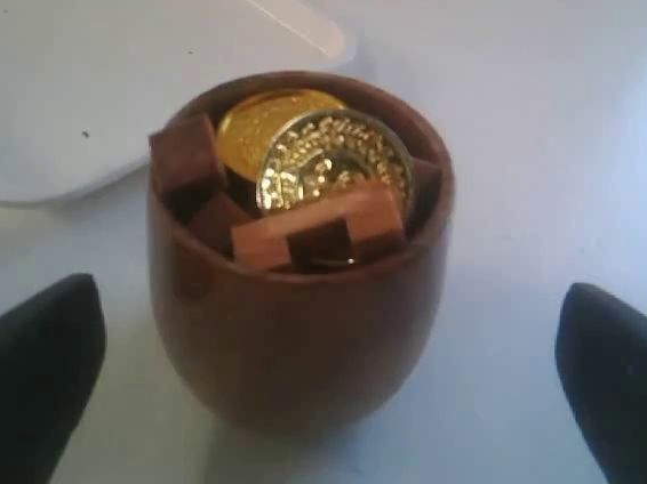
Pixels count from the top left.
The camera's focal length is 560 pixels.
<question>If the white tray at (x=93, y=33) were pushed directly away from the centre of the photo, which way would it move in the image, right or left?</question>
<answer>left</answer>
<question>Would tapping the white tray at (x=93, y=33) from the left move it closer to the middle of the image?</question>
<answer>yes</answer>
